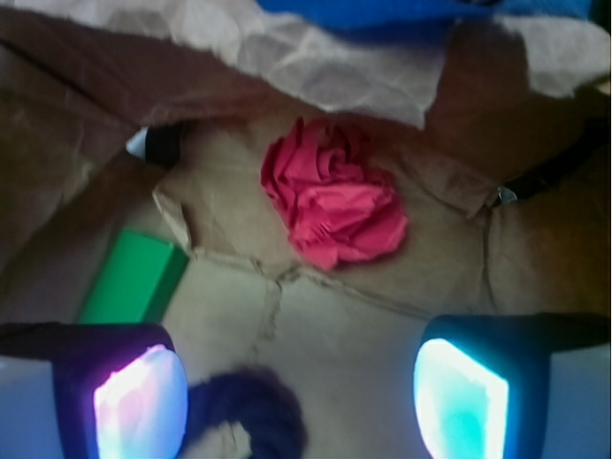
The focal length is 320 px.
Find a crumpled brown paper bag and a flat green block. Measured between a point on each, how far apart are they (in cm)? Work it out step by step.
Crumpled brown paper bag: pixel (335, 306), depth ≈ 13.4 cm
Flat green block: pixel (129, 278), depth ≈ 13.4 cm
Offset in the image plane ≈ 8.9 cm
Depth offset = 13.4 - 13.4 = 0.0 cm
Distance = √(offset in the image plane² + depth offset²) = √(8.9² + 0.0²) = 8.9 cm
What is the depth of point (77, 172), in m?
0.110
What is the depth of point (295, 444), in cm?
11.0
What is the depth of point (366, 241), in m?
0.117
